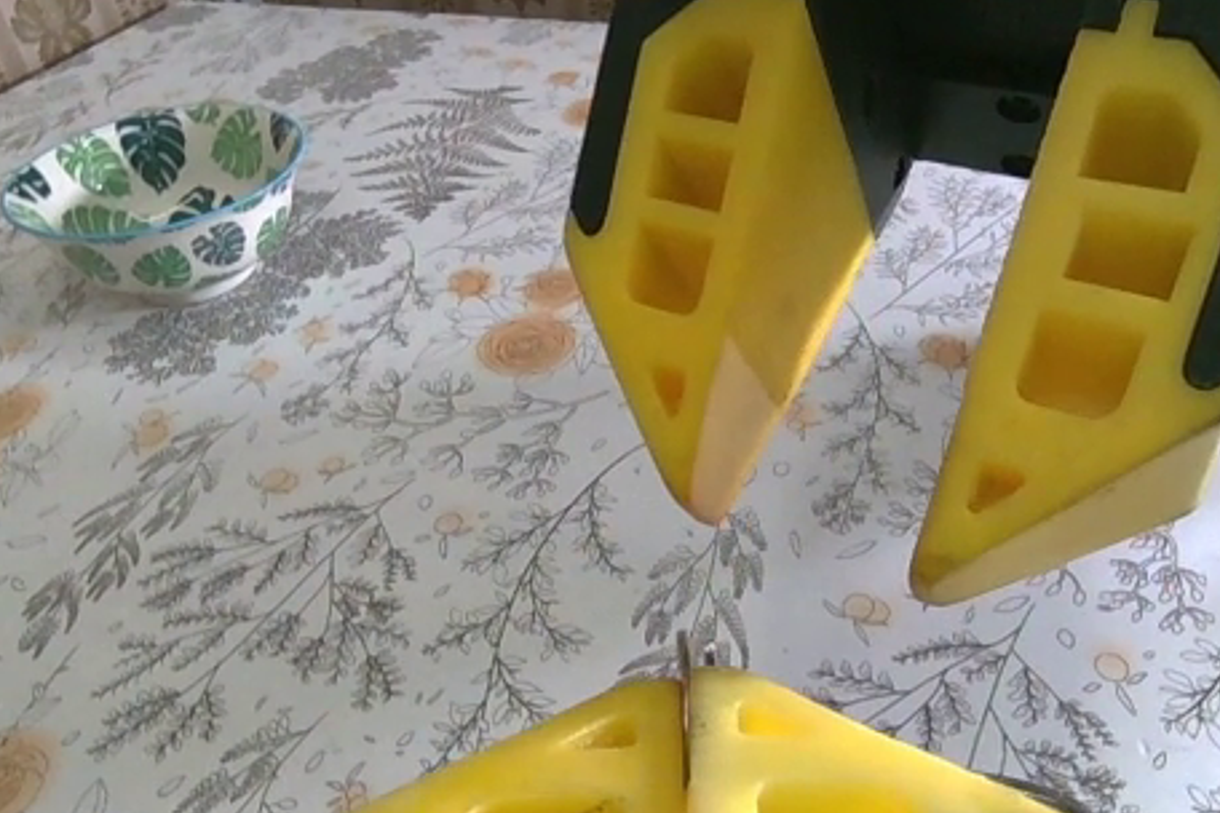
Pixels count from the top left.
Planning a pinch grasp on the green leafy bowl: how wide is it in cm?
Around 12.0cm.

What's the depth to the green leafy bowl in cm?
Around 48.0cm.

